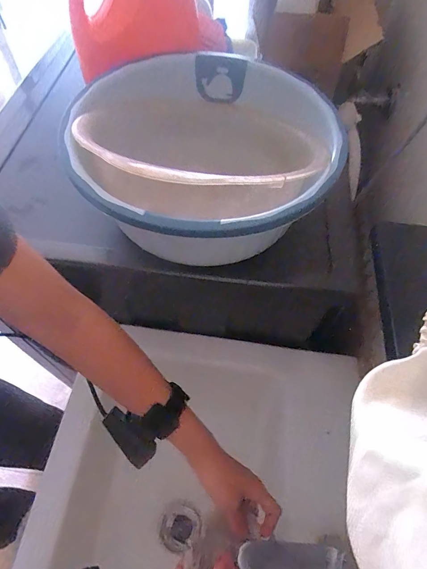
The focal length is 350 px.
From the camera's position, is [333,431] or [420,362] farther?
[333,431]

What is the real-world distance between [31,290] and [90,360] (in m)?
0.089

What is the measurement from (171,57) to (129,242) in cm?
27.1

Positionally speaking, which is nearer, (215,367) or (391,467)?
(391,467)

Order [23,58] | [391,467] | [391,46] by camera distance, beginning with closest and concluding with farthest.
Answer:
[391,467] < [391,46] < [23,58]

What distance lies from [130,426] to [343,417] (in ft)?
1.019

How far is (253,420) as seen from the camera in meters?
0.537

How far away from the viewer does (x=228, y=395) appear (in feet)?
1.820

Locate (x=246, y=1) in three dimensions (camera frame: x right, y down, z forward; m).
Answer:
(0.069, -0.583, 0.718)

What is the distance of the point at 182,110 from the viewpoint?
1.648 feet

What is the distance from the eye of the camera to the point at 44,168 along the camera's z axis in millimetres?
521

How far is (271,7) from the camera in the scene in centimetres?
58.7

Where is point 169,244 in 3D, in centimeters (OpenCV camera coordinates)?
(-5.4, -4.8, 42.7)

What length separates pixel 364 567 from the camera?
155 millimetres

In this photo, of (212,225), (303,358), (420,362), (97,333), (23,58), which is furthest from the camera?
(23,58)

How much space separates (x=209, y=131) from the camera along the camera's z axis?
508mm

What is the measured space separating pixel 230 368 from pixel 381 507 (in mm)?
413

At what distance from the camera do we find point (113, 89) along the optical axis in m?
0.482

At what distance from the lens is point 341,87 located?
23.92 inches

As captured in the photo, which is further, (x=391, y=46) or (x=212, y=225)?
(x=391, y=46)

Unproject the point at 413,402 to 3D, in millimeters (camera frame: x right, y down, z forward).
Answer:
(117, 69, 204)

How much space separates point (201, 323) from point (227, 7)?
0.731 meters

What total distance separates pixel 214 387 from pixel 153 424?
18.0cm
